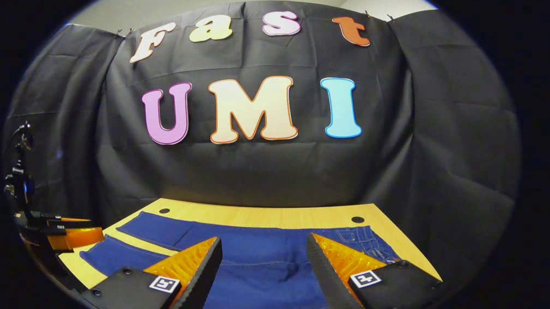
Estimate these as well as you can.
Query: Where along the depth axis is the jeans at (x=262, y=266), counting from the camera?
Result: Close to 367 millimetres.
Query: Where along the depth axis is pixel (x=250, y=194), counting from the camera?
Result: Close to 756 millimetres.
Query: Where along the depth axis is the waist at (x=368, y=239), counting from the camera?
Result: Close to 446 millimetres.
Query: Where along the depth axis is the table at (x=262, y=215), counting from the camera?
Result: Close to 686 millimetres.
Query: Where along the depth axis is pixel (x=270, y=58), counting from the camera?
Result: Close to 687 millimetres.
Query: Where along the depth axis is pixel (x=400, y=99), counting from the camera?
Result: Close to 732 millimetres.
